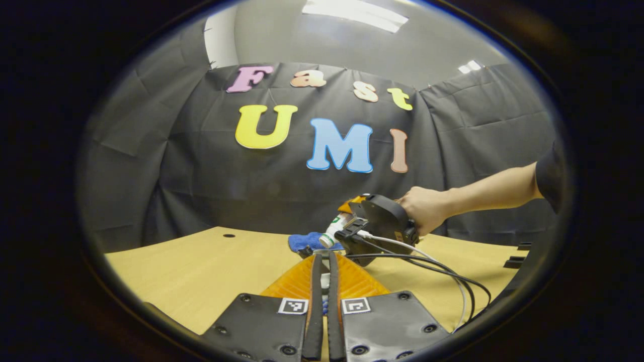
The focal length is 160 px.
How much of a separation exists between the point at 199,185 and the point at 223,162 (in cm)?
21.3

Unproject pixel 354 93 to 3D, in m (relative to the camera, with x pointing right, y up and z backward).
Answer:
(0.209, 0.745, -0.987)

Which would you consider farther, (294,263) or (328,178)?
(328,178)

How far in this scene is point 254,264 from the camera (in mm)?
407

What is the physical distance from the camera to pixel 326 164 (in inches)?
34.75

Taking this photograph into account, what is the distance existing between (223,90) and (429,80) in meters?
1.977

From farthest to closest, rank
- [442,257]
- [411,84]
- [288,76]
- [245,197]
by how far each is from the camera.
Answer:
[411,84] > [288,76] > [245,197] > [442,257]

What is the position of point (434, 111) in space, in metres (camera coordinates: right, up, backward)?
(0.917, 0.698, -0.999)

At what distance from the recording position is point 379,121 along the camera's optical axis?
0.983m

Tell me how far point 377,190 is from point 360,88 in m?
0.871

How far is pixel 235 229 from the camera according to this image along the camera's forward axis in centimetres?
78.3

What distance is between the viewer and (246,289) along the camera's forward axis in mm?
257

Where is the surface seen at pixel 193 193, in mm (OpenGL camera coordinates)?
(-773, -63, -716)

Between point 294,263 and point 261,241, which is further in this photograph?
point 261,241

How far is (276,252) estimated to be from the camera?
21.28 inches

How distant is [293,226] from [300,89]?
98.7 cm

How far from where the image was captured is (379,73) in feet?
3.759

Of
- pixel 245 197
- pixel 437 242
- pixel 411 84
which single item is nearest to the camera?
pixel 437 242

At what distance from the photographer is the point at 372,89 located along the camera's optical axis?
102.8cm

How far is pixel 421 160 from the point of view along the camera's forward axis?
1005 millimetres

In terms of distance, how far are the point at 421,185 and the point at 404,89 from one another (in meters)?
1.009

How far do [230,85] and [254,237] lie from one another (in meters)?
1.162

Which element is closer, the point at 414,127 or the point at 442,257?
the point at 442,257
